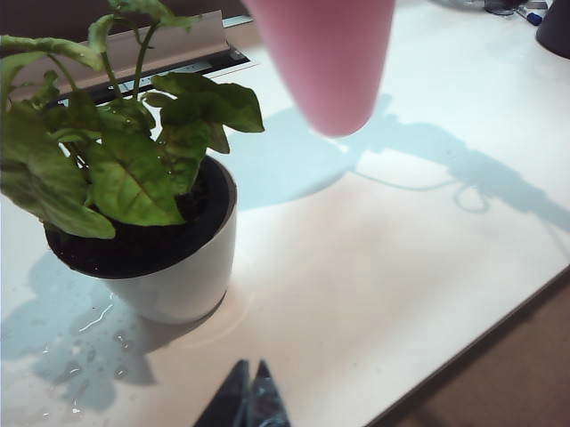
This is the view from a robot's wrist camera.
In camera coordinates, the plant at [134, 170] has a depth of 21.6 cm.
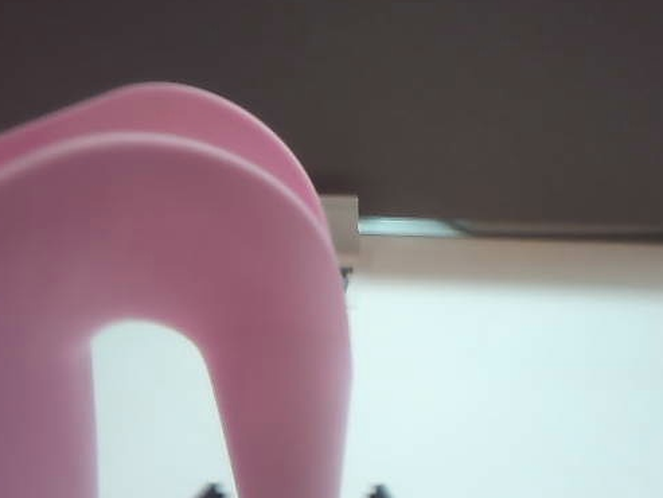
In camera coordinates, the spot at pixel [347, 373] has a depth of 39.1 cm.
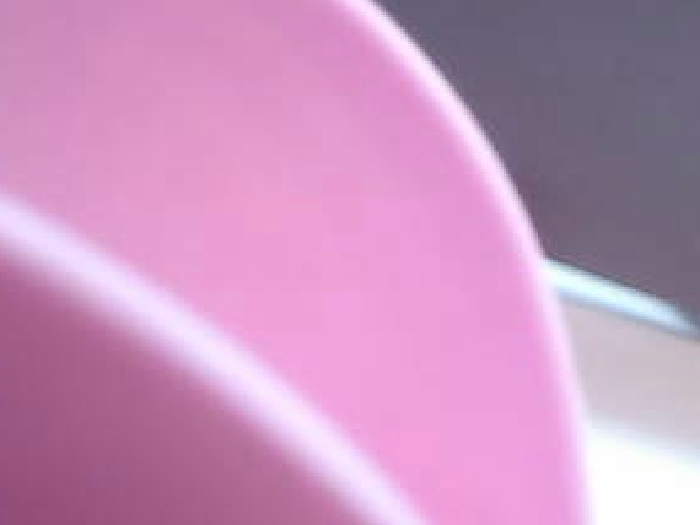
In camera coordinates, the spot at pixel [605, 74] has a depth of 53.3 cm.
